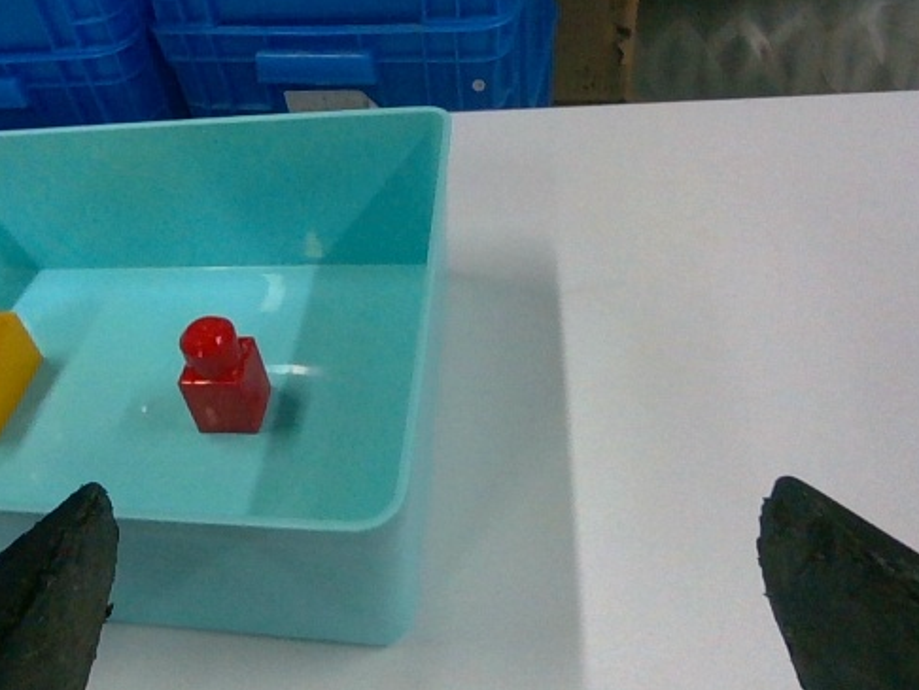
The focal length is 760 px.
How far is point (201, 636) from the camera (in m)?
0.301
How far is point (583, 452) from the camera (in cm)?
33.9
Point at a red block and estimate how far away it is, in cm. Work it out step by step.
Pixel: (225, 380)
Endpoints: (182, 374), (265, 374)
Size in pixels = 265 - 182 = 83 px
Physical size ≈ 3.9 cm
Distance = focal length * physical size / size in pixels = 760 * 3.9 / 83 = 35.7 cm
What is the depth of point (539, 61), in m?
0.815
